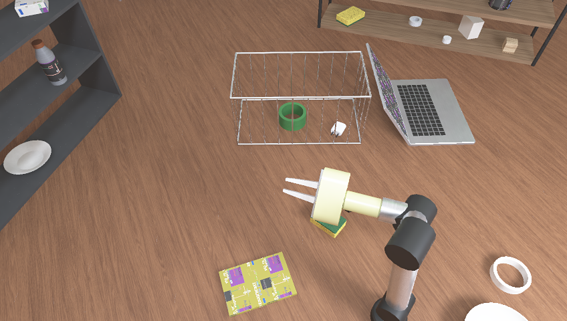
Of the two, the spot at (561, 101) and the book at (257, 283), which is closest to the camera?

The book at (257, 283)

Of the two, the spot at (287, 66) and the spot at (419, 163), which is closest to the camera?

The spot at (419, 163)

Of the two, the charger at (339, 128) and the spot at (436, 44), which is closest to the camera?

The charger at (339, 128)

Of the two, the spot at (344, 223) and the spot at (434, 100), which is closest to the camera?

The spot at (344, 223)

